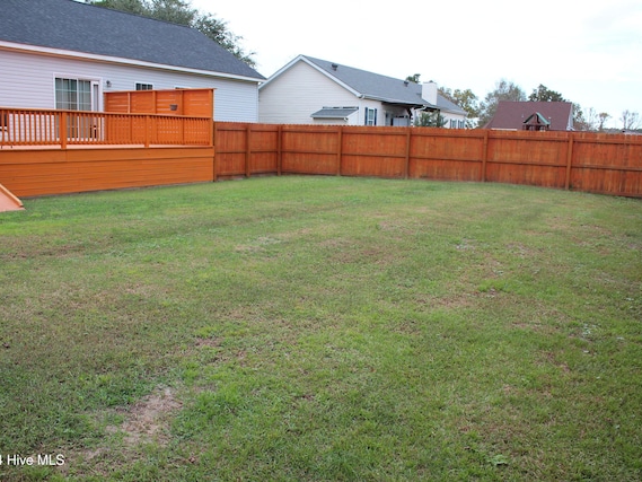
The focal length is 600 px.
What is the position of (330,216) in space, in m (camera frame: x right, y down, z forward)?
(0.15, -0.42, 10.14)

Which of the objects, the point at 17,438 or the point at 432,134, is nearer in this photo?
the point at 17,438

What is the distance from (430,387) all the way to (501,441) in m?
0.65

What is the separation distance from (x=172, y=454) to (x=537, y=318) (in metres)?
3.45

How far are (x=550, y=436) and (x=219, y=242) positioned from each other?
5.27 metres

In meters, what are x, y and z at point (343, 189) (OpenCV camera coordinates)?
(0.56, -1.28, 14.69)

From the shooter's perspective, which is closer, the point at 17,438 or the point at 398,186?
the point at 17,438

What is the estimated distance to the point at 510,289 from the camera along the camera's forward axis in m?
6.02

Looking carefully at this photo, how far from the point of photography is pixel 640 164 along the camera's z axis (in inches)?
623

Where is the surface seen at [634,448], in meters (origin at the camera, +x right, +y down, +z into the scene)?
(1.63, 1.08, 3.09)

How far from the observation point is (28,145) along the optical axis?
11.5 m

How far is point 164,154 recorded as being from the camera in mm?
14597

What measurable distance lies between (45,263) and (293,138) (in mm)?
13842

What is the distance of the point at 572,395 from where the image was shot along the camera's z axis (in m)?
3.68

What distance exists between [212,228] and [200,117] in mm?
8013

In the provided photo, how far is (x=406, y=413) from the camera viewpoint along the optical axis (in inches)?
133

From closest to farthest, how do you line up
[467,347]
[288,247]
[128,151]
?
1. [467,347]
2. [288,247]
3. [128,151]

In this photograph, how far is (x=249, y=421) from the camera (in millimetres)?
3230

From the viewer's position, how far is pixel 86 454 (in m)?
2.90

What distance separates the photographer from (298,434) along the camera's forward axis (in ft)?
10.3

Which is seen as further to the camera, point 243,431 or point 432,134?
point 432,134

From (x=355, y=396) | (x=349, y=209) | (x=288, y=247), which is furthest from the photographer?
(x=349, y=209)

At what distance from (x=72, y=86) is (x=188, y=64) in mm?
4600
